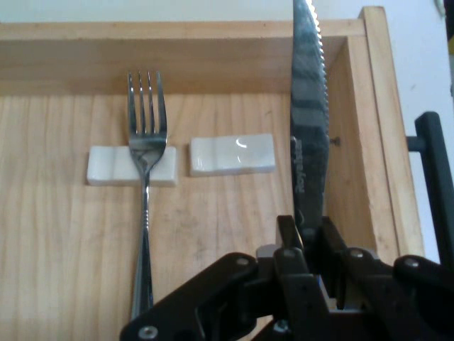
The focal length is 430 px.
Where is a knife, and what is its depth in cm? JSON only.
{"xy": [309, 140], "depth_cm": 17.0}
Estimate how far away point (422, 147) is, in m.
0.370
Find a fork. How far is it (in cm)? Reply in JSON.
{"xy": [147, 142], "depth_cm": 37.0}
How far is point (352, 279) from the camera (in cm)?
12.5
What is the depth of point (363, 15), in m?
0.337
